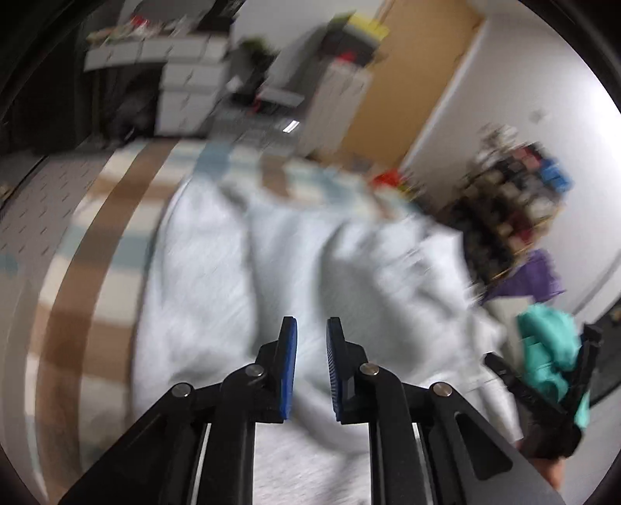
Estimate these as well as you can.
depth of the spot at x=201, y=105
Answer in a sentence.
The distance between the lens and the spot at x=201, y=105 is 1004 millimetres.
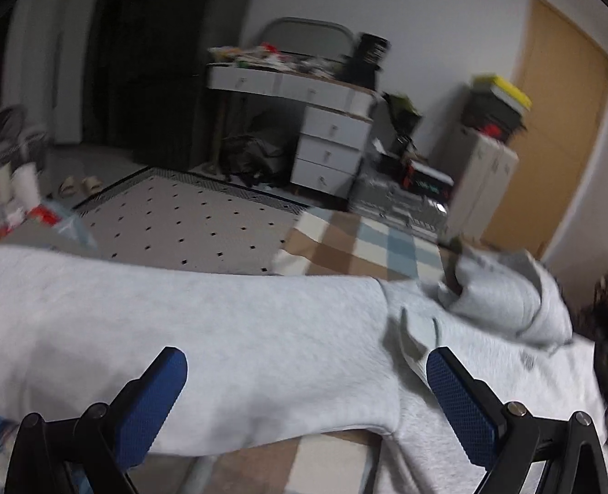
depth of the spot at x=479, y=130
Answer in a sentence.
The distance between the lens and the spot at x=479, y=130 is 1277 millimetres.
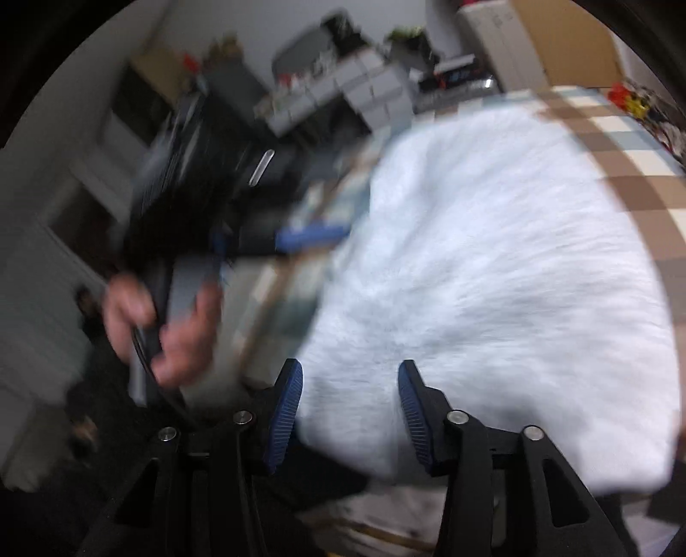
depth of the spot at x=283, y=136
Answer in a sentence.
The distance between the lens and the spot at x=283, y=136 is 1634 millimetres.
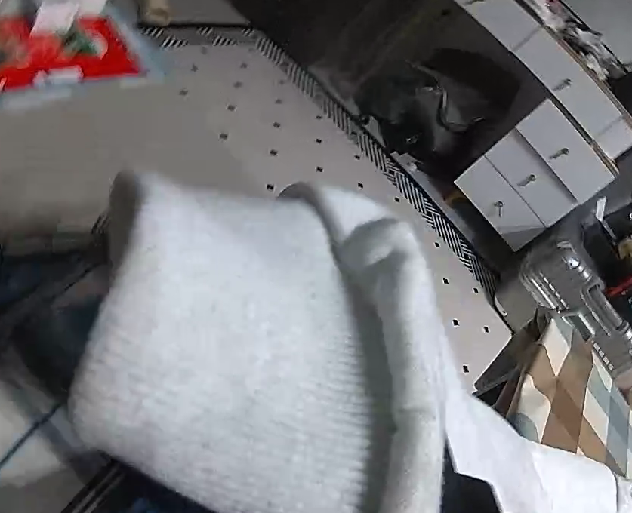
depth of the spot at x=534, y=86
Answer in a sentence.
The distance between the lens and the spot at x=534, y=86 is 1337 millimetres.
